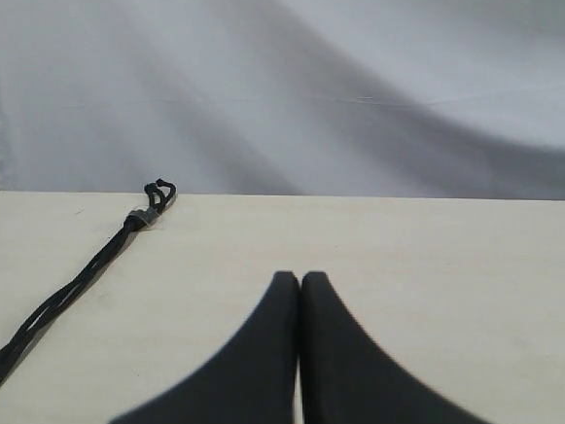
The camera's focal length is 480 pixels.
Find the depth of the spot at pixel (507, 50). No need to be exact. About 78 centimetres
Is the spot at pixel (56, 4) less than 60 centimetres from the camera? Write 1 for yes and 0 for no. 0
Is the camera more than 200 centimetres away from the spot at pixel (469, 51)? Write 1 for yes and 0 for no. 0
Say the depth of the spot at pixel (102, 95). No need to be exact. About 99 centimetres
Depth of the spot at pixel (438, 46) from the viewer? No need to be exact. About 80 centimetres
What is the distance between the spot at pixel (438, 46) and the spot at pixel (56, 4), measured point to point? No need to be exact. About 72 centimetres
